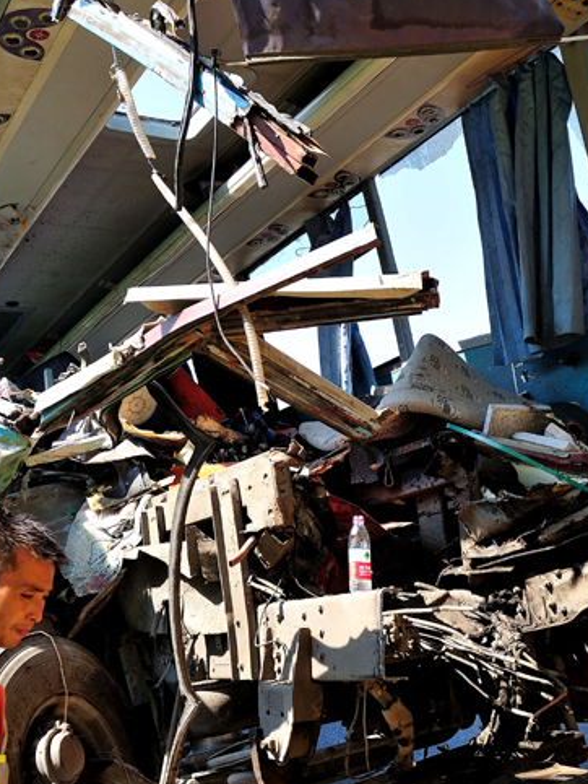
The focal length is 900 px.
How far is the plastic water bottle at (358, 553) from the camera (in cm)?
400.4
